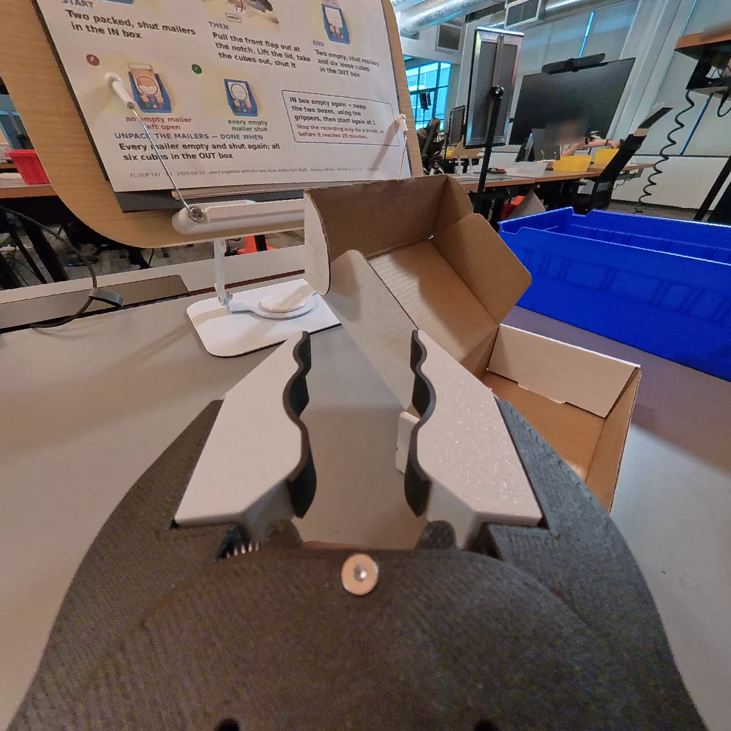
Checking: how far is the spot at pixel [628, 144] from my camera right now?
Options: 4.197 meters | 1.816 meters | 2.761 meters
2.761 meters
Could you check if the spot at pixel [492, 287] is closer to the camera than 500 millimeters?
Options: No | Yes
Yes
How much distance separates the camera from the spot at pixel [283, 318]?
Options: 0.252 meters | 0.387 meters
0.387 meters
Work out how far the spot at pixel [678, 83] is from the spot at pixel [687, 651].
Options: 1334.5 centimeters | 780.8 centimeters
780.8 centimeters
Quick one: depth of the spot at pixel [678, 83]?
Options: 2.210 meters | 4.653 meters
4.653 meters
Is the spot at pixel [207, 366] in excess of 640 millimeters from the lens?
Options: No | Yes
No
